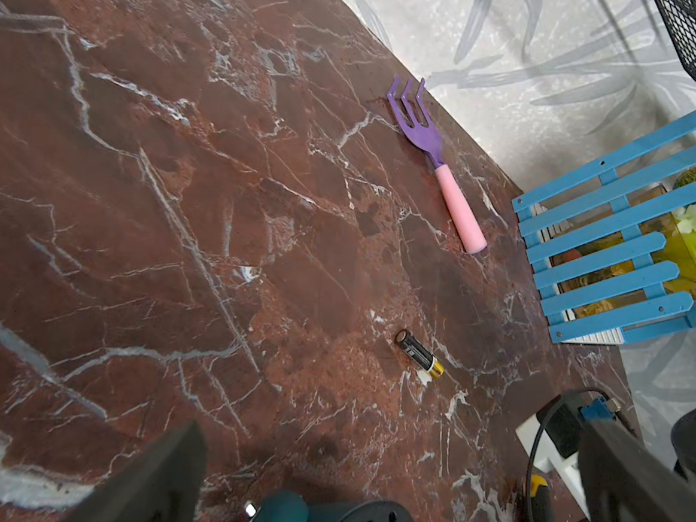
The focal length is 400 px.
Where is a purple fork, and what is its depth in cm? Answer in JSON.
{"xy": [410, 109], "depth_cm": 49.3}
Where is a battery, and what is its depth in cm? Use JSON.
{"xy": [406, 339], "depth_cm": 32.2}
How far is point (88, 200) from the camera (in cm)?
20.5
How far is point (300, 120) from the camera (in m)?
0.35
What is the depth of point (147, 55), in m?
0.26
